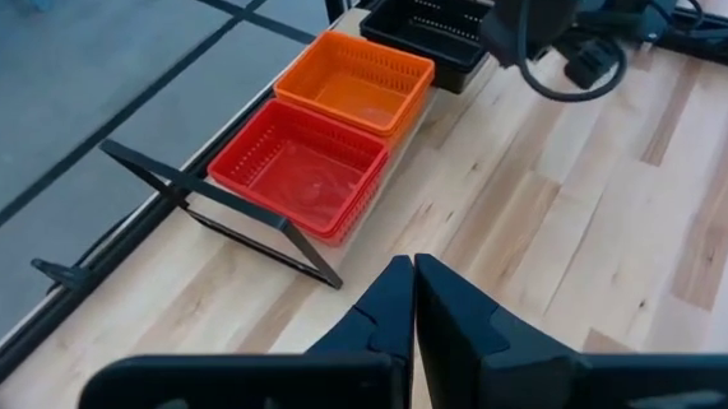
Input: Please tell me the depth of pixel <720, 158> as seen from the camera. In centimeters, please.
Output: Depth: 48.6 cm.
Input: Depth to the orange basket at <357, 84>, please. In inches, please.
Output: About 21.5 in.
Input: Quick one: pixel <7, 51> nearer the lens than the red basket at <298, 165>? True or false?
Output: false
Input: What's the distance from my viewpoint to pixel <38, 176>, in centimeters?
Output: Somewhere near 179.2 cm.
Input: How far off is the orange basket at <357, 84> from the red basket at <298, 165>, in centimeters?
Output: Straight line: 14.3 cm.
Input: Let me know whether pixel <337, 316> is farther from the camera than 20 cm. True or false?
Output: true
